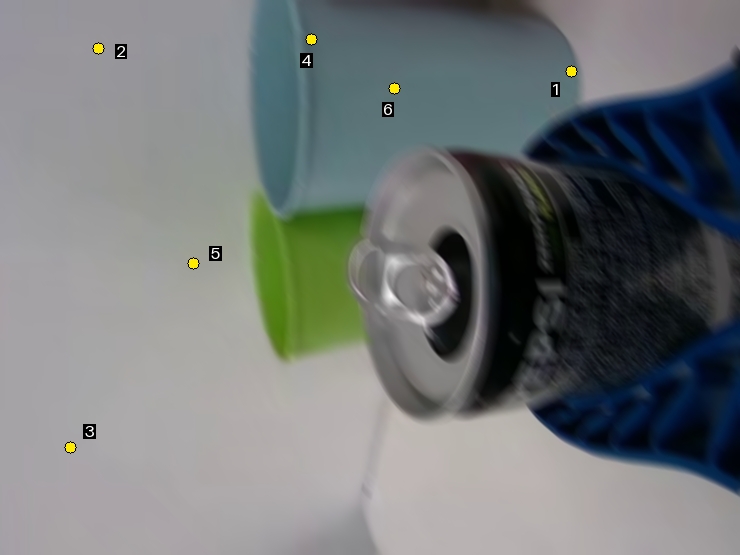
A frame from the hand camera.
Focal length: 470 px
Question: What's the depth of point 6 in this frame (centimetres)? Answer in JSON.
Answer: {"estimate_cm": 29}

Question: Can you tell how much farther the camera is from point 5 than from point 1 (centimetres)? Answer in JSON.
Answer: {"estimate_cm": 14}

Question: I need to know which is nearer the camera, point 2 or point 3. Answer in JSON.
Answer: {"estimate": "point 2"}

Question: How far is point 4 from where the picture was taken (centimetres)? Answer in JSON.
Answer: {"estimate_cm": 26}

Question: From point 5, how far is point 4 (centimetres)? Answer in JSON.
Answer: {"estimate_cm": 30}

